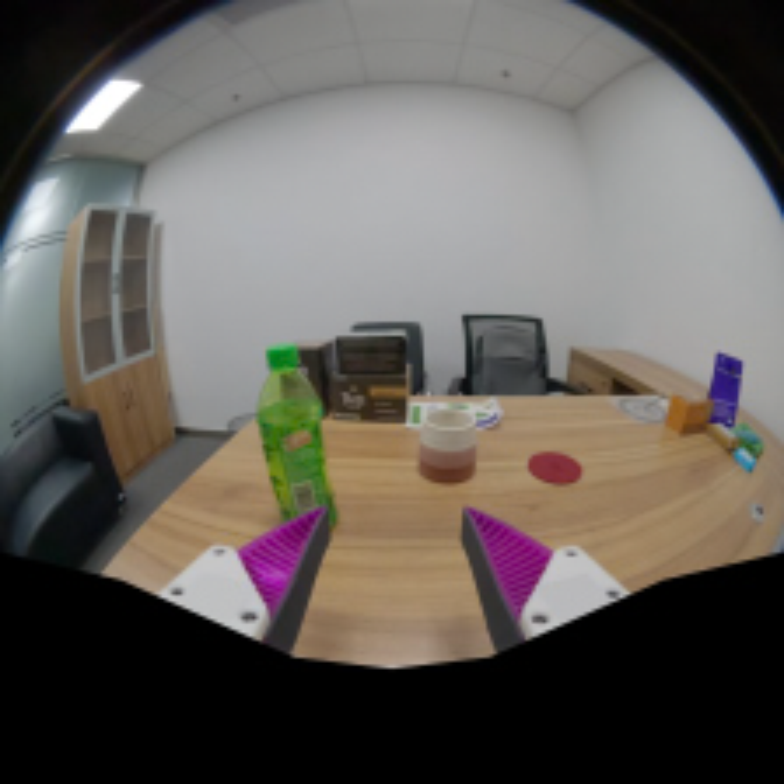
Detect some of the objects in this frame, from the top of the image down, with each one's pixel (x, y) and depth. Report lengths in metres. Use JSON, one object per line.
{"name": "black mesh office chair", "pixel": [414, 337], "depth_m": 1.514}
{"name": "black mesh office chair", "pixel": [505, 355], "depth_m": 1.276}
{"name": "dark brown box", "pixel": [316, 355], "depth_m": 0.573}
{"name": "wooden cabinet", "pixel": [596, 372], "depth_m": 1.133}
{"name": "wooden sideboard", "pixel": [596, 372], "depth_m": 1.133}
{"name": "dark brown box", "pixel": [355, 397], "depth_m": 0.581}
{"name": "green plastic bottle", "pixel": [288, 414], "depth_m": 0.258}
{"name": "white and brown cup", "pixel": [449, 435], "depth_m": 0.376}
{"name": "red round coaster", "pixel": [551, 467], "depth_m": 0.406}

